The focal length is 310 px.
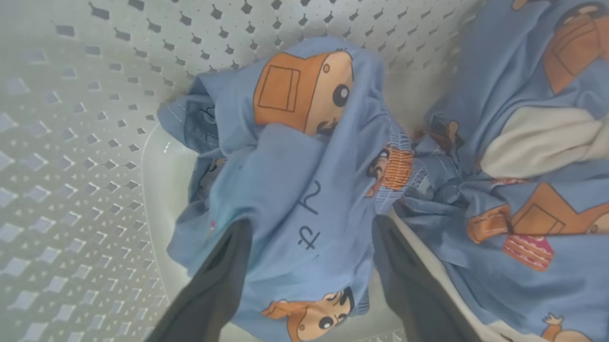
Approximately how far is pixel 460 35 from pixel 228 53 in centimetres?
11.8

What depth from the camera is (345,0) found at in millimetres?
125

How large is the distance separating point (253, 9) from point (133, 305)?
0.502 ft

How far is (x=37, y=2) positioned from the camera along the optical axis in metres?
0.087

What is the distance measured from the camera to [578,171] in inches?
4.26

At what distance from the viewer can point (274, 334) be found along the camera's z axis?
162 mm

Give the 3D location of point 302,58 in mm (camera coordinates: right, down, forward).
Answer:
(-1, -48, 131)

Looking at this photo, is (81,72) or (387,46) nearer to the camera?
(81,72)

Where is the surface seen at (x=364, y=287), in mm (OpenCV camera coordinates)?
(29, 57, 146)

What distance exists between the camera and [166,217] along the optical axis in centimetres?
19.7

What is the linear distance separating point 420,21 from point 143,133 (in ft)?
0.517

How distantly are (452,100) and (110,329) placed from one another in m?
0.197

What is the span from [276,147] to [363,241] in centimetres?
5.8

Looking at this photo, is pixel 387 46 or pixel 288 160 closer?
pixel 288 160

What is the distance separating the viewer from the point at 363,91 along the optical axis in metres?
0.121

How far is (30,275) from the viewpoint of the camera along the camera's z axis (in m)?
0.111

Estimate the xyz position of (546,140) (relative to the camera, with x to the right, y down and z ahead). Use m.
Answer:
(0.095, -0.012, 0.114)

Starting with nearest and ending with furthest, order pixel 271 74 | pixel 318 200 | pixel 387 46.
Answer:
pixel 318 200
pixel 271 74
pixel 387 46

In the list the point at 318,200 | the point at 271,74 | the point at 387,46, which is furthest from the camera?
the point at 387,46

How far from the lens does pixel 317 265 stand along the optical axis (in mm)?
119

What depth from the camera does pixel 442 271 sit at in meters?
0.156

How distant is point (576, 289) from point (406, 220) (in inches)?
3.16
